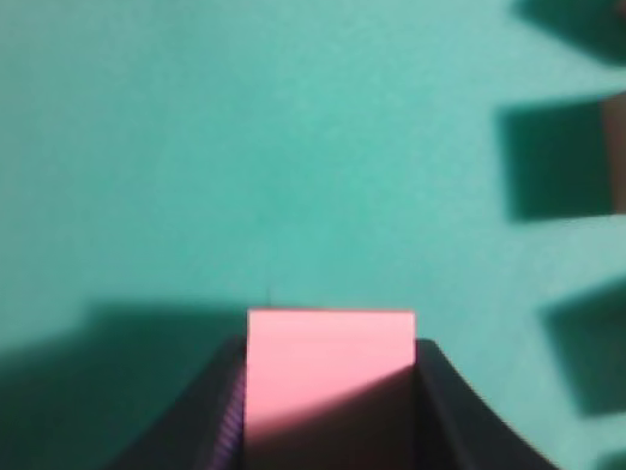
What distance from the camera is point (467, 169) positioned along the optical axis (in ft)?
0.51

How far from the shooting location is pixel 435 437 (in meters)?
0.10

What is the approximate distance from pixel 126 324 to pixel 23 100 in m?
0.07

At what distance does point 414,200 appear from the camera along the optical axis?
0.515ft

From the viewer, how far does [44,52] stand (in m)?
0.16

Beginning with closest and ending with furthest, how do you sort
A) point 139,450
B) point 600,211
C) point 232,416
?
1. point 139,450
2. point 232,416
3. point 600,211

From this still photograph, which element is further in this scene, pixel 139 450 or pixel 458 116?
pixel 458 116

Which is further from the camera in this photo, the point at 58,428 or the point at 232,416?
the point at 58,428

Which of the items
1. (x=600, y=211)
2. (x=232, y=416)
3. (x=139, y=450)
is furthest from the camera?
(x=600, y=211)

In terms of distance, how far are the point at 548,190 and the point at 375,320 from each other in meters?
0.07

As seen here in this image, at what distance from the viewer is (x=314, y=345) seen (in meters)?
0.11

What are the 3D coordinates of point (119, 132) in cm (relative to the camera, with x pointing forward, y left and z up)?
(16.2, 5.3, 2.8)

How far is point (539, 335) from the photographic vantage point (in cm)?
15.6

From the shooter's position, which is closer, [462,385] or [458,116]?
[462,385]

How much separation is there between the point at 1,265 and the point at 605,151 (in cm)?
16.4

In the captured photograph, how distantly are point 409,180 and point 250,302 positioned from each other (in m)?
0.05

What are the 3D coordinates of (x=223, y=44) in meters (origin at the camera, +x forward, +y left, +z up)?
(0.160, 0.024, 0.052)

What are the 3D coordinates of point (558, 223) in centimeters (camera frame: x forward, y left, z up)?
(15.5, -6.5, 0.3)

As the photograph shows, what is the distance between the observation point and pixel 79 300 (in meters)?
0.16

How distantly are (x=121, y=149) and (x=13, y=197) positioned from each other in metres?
0.03

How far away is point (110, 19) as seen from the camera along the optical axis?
0.16 meters

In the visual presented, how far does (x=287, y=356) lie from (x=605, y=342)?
93mm

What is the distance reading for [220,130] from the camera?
16.0 centimetres
